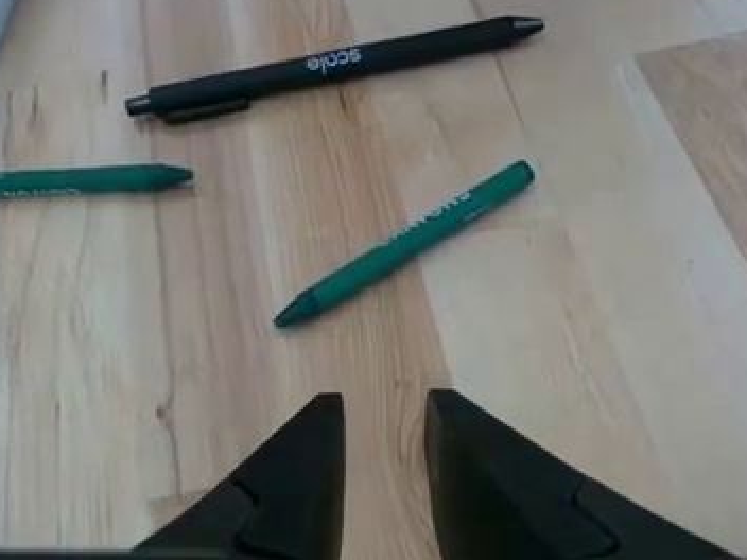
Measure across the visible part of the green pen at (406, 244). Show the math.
Real size: about 8.9 cm
Opposite edges: (276, 325), (530, 168)
Size in pixels = sqrt((530 - 276)^2 + (325 - 168)^2) = 299 px
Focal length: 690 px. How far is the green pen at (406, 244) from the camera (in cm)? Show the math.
Depth = focal length * real size / size in pixels = 690 * 8.9 / 299 = 20.5 cm
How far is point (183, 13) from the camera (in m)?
0.265
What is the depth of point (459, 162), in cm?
21.7
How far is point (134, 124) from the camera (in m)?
0.240
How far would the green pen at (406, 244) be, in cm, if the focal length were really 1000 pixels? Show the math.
Depth = focal length * real size / size in pixels = 1000 * 8.9 / 299 = 29.8 cm
